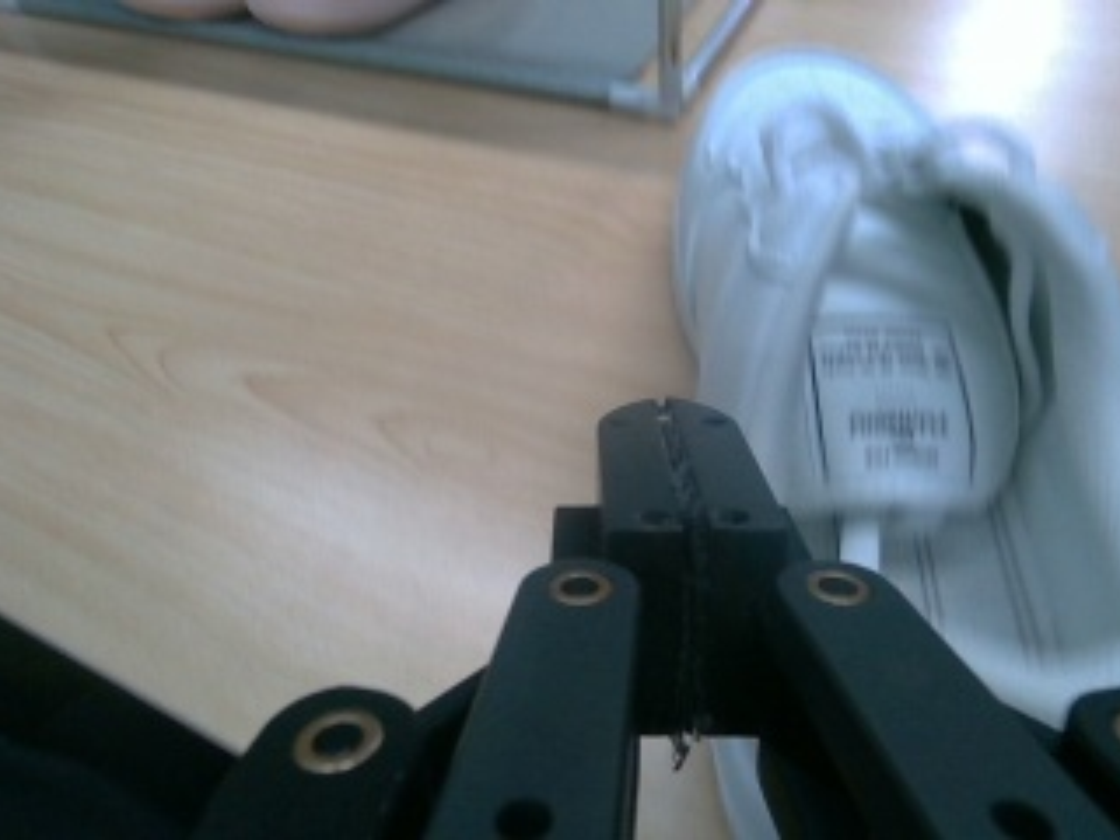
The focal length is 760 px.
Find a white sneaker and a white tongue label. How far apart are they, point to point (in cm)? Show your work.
White sneaker: pixel (904, 306), depth ≈ 18.6 cm
White tongue label: pixel (890, 379), depth ≈ 17.8 cm
Offset across the image ≈ 2.0 cm
Depth offset = 18.6 − 17.8 = 0.8 cm
Total distance = √(offset across the image² + depth offset²) = √(2.0² + 0.8²) = 2.2 cm
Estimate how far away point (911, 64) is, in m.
0.368
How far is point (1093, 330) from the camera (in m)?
0.169
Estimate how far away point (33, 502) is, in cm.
24.9
